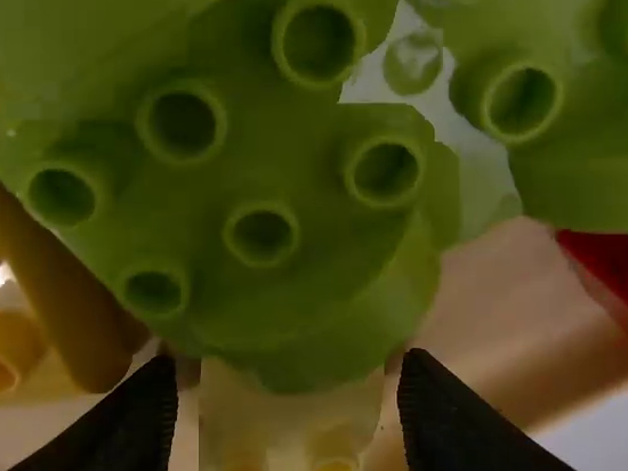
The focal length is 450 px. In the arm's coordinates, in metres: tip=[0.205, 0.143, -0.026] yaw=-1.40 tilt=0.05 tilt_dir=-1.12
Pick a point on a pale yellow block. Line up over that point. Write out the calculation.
Pale yellow block: pixel (290, 415)
Going straight down, the gripper lands at: (290, 376)
Offset right in the picture: about -0.001 m
Offset up in the picture: about 0.000 m
Picture right, in the arm's axes = (cos(yaw), sin(yaw)) = (cos(-1.40), sin(-1.40)) = (0.170, -0.985)
Picture up, in the arm's axes = (-sin(yaw), cos(yaw)) = (0.985, 0.170)
Move = offset right * picture right + offset up * picture up = -0.001 * (0.170, -0.985) + 0.000 * (0.985, 0.170) = (0.000, 0.001) m
New position = tip + move = (0.205, 0.143) + (0.000, 0.001) = (0.205, 0.144) m
Length of the move = sqrt(0.000^2 + 0.001^2) = 0.001 m
Lined up already (within 0.02 m)? 0.001 < 0.02, so yes
